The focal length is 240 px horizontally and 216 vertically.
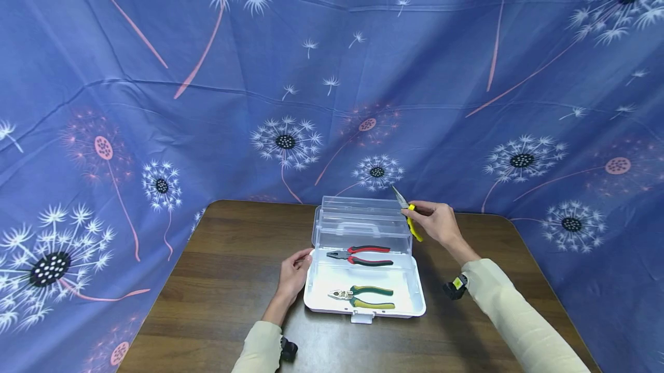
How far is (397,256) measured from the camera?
0.636 metres

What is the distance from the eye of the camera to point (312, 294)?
580 mm

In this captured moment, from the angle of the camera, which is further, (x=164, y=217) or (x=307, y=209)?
(x=307, y=209)

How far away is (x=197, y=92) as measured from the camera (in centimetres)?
48.8

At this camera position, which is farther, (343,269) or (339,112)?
(343,269)

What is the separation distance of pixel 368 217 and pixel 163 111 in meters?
0.607

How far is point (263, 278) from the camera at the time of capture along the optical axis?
63.7cm

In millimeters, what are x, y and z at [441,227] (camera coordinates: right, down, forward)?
(237, 93, 494)

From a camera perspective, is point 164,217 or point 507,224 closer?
point 164,217

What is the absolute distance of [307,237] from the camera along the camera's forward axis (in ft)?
2.380

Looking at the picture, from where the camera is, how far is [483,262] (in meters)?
0.412

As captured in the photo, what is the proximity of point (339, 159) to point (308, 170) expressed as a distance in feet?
0.310

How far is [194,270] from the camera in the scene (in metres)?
0.645

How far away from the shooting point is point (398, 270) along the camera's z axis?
2.189ft

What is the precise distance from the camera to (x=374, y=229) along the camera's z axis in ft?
2.465

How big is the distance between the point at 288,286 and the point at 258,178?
1.199 feet

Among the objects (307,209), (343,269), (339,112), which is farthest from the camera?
(307,209)

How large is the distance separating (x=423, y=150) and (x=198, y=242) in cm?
69.6

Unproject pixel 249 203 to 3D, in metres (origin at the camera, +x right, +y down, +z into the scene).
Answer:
(-0.268, 0.066, 0.841)

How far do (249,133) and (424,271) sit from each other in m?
0.636

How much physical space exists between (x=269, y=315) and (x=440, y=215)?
409mm

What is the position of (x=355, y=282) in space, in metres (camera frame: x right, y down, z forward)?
(0.079, 0.276, 0.630)

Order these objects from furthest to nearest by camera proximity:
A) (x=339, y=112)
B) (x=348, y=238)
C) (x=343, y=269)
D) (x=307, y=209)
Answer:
(x=307, y=209) > (x=348, y=238) > (x=343, y=269) > (x=339, y=112)
